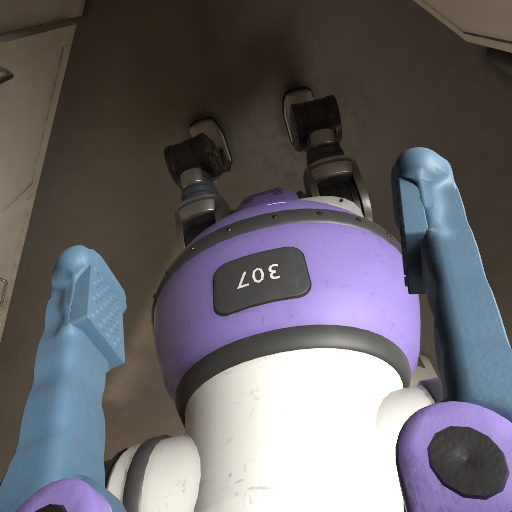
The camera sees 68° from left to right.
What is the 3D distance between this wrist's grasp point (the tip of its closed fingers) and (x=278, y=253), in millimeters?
329

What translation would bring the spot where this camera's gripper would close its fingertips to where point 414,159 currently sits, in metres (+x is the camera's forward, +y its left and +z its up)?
(-0.024, -0.050, 0.020)

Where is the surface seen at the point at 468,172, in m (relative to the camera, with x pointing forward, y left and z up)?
(1.488, -0.830, 0.326)

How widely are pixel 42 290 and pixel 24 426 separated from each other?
1.890m

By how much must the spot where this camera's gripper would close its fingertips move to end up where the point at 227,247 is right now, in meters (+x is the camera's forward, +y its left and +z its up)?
(0.368, 0.034, 0.003)

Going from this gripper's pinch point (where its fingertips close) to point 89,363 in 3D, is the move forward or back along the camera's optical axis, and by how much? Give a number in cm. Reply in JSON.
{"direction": "back", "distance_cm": 3.3}

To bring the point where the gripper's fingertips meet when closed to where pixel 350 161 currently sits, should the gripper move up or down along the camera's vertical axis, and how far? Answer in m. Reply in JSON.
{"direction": "up", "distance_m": 0.213}

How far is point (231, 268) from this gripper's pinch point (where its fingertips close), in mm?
334

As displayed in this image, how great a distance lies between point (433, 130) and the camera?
54.51 inches

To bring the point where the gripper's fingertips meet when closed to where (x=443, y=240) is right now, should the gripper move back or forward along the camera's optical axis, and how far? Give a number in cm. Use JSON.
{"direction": "back", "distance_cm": 4.7}

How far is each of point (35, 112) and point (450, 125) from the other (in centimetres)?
134.9

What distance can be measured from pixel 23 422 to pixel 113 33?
1351 mm

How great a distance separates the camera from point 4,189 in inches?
41.23

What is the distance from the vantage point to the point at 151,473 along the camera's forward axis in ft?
1.158

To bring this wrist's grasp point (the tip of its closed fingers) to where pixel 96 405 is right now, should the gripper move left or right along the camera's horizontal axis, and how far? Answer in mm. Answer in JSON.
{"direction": "left", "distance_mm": 37}

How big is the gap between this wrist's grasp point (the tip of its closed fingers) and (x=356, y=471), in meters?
0.252

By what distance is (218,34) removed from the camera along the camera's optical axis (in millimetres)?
1177

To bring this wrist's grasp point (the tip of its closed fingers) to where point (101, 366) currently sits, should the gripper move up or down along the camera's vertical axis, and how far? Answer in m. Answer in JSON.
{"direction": "down", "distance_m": 0.040}

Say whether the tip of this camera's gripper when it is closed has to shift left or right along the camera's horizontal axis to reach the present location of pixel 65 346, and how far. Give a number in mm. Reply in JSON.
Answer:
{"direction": "left", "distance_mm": 46}

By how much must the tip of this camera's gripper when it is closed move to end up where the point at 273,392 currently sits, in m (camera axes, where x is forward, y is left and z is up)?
(0.220, -0.020, -0.135)
